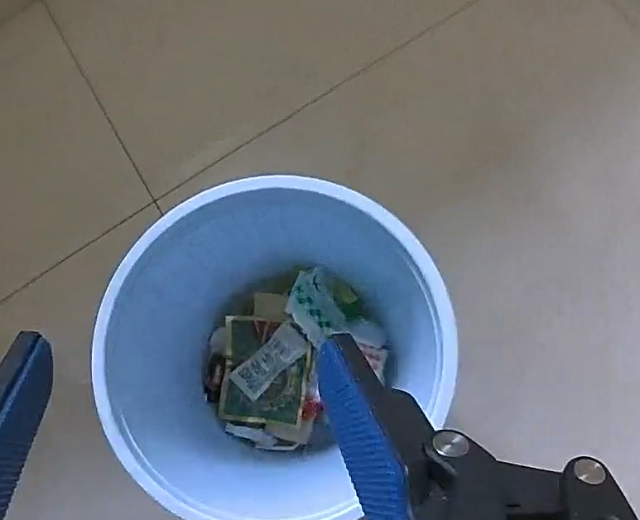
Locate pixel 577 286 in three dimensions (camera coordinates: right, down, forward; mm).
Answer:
(303, 35, 541)

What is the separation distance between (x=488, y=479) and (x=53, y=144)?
680 millimetres

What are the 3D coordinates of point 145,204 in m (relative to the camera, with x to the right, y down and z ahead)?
(-0.208, -0.066, 0.583)

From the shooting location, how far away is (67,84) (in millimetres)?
629

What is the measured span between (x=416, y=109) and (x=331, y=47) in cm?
13.8

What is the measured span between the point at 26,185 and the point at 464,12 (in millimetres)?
649

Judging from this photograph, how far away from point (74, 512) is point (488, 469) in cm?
57.9

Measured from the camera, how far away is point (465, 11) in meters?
0.631

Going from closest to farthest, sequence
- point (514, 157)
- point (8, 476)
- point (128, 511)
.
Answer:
point (8, 476)
point (128, 511)
point (514, 157)

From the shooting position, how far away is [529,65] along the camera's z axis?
1.994 ft

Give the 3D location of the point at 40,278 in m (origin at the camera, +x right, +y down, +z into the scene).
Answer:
(-0.342, 0.028, 0.565)

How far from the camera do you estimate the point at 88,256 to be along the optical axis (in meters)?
0.570

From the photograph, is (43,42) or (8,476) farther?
(43,42)

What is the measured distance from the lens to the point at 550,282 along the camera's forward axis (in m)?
0.543

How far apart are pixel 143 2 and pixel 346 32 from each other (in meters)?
0.308

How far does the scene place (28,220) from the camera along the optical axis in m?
0.584

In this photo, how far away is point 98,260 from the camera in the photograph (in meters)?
0.568

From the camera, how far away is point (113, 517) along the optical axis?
1.648 feet

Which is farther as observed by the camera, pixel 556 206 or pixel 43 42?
pixel 43 42

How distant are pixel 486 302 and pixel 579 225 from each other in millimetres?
154

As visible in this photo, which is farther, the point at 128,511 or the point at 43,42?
the point at 43,42

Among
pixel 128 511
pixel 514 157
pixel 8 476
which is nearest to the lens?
pixel 8 476

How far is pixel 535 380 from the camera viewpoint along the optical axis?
1.706ft
